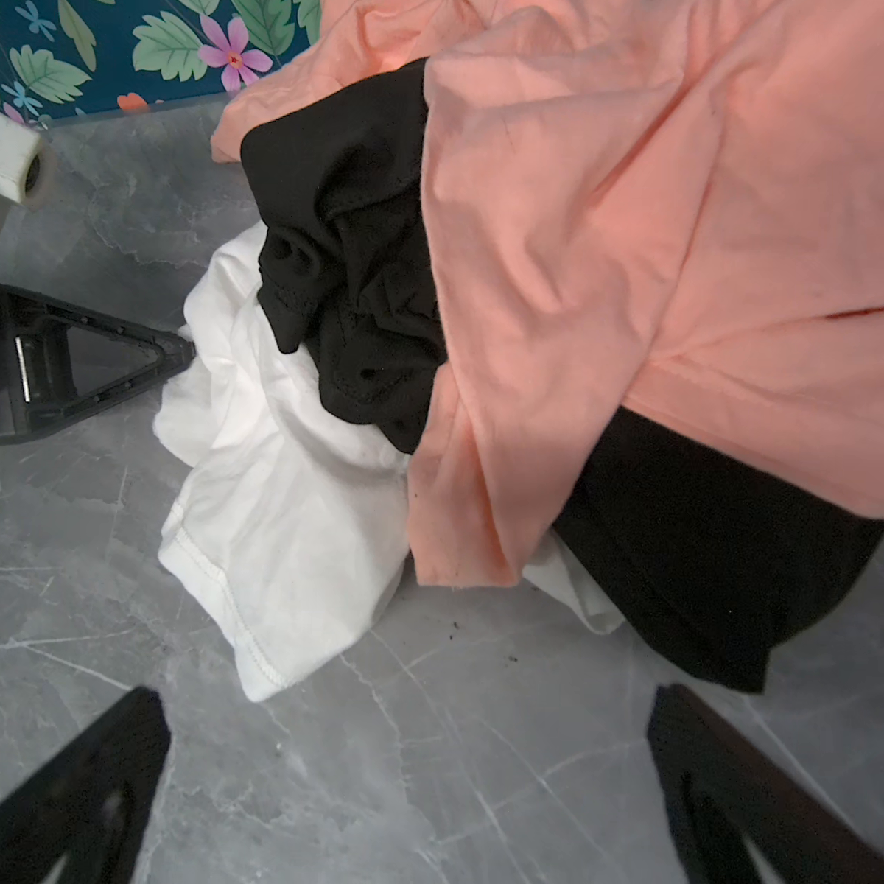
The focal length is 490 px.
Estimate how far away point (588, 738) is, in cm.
17.6
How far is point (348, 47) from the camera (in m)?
0.275
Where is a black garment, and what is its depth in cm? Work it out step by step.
Pixel: (335, 158)
Edges: (331, 96), (356, 423)
Apparent span = √((356 − 331)² + (423 − 96)²) = 328 px
True span ≈ 11.9 cm
Depth = focal length × true span / apparent span = 490 × 11.9 / 328 = 17.8 cm
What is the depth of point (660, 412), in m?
0.156
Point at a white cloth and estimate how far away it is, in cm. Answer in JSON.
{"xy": [286, 523], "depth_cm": 20.8}
